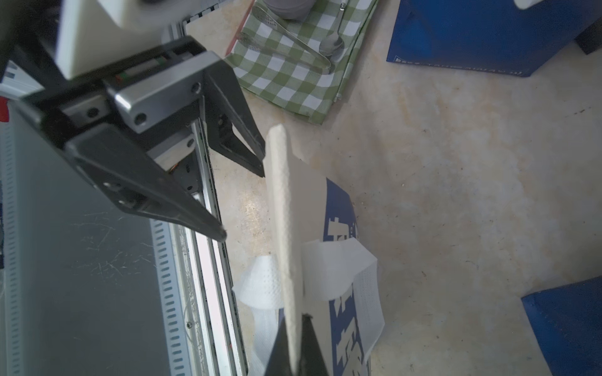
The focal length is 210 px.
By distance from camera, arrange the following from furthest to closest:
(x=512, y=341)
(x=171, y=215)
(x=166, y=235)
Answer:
1. (x=166, y=235)
2. (x=512, y=341)
3. (x=171, y=215)

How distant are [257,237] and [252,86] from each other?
241 mm

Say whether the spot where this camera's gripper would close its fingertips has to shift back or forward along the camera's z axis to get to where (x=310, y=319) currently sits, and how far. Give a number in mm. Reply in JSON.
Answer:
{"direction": "back", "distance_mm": 17}

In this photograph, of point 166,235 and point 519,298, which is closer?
point 519,298

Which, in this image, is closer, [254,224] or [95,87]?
[95,87]

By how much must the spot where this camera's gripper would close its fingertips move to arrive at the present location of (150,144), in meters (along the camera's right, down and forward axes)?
(-0.094, -0.083, 0.039)

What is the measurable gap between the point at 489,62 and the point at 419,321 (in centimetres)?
33.1

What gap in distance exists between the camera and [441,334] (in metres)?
0.280

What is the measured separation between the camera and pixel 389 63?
33.3cm

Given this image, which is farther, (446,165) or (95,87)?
(446,165)

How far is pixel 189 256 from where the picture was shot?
14.66 inches

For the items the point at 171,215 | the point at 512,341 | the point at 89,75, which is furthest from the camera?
the point at 512,341

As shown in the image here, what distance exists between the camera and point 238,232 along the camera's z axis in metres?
0.360

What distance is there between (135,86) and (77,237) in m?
0.497

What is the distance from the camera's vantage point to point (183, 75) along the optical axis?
0.401 ft

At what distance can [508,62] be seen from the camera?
26.6cm

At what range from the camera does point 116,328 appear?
15.23 inches

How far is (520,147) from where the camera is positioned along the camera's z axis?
0.930ft

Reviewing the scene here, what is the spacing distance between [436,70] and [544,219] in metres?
0.235

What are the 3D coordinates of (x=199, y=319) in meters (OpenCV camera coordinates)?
(-0.164, 0.187, 0.354)

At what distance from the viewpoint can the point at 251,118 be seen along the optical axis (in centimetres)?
14.8

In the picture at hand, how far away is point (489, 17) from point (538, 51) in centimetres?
7.9

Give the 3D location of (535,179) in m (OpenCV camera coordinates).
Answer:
(0.313, -0.026, 0.276)

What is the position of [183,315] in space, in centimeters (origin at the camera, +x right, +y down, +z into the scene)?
(-19.5, 18.5, 36.1)

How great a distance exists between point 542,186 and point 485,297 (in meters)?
0.154

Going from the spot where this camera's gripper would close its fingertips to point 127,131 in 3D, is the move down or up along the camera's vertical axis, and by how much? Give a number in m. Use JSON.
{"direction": "up", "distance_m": 0.086}

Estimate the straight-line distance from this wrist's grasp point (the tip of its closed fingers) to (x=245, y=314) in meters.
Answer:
0.289
